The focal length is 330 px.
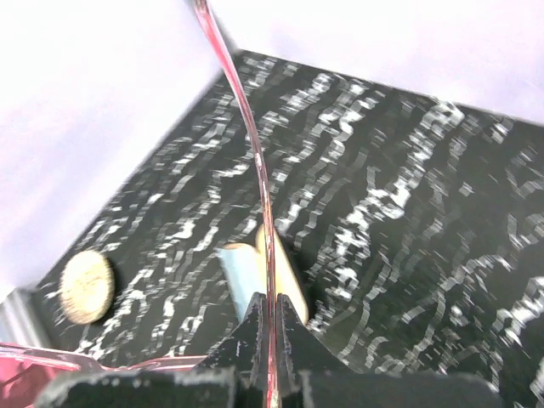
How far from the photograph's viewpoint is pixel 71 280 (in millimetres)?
614

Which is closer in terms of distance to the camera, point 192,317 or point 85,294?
point 192,317

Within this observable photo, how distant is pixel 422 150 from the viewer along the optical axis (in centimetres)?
45.5

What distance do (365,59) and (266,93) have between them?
179 millimetres

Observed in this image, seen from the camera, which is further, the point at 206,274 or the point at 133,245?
the point at 133,245

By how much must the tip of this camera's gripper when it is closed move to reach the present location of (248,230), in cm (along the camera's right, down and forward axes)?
(-4.0, 1.6, 36.7)

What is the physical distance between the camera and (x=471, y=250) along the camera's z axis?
0.392m

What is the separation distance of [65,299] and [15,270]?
176 millimetres

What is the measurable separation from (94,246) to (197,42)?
48.3 centimetres

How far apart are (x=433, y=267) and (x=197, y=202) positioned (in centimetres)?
37.7

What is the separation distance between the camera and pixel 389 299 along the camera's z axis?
1.339 feet

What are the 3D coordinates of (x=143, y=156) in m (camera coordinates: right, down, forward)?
(-0.272, -0.104, 0.682)

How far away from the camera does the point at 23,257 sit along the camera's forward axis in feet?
2.246

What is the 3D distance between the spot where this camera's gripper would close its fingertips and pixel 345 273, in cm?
31.2

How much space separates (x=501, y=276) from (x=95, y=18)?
0.761 m

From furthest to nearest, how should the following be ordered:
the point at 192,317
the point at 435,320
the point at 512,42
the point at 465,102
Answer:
the point at 465,102 > the point at 512,42 > the point at 192,317 > the point at 435,320

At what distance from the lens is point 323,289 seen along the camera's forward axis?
9.0 cm

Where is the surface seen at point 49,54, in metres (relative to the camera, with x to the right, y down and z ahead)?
(-0.402, -0.272, 0.587)

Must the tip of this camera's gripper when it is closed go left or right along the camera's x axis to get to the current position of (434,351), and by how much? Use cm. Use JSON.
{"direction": "right", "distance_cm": 1.7}

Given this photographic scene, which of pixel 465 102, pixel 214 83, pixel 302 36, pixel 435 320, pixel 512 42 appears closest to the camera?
pixel 435 320

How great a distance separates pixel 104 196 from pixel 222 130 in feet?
1.007

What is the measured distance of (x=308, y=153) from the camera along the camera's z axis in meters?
0.523

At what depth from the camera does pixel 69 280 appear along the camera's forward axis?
616mm

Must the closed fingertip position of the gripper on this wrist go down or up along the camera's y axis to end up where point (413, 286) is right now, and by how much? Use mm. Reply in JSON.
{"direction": "down", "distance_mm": 76}

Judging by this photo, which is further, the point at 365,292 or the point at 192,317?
the point at 365,292

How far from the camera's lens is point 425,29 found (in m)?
0.422

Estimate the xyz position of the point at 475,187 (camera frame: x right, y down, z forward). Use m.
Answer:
(0.251, -0.025, 0.413)
